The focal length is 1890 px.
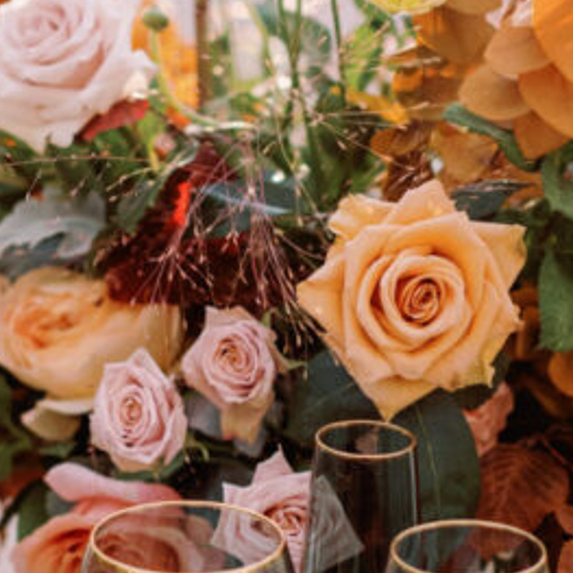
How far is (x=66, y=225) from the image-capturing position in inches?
40.2

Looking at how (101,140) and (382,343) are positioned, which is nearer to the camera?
(382,343)

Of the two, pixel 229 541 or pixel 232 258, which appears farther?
pixel 232 258

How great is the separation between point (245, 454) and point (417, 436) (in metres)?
0.10

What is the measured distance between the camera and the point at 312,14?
107 centimetres

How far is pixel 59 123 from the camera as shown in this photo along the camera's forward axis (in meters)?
1.00

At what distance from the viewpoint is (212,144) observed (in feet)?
3.33

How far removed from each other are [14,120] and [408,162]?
213 mm

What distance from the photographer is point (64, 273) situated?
1031mm

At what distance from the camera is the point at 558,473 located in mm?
969

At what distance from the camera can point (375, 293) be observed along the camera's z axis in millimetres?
894

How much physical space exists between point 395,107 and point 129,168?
0.49 feet

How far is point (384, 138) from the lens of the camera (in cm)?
99

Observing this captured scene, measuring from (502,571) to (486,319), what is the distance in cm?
18

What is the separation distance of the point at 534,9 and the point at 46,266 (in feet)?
1.04

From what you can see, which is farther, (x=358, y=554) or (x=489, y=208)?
(x=489, y=208)

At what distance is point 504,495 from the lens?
3.13 ft

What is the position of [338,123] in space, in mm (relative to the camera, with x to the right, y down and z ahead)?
(27, -86, 993)

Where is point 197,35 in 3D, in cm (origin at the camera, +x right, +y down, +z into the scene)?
(-5, -15, 112)

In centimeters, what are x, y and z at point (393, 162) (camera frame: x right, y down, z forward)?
(6, -6, 99)
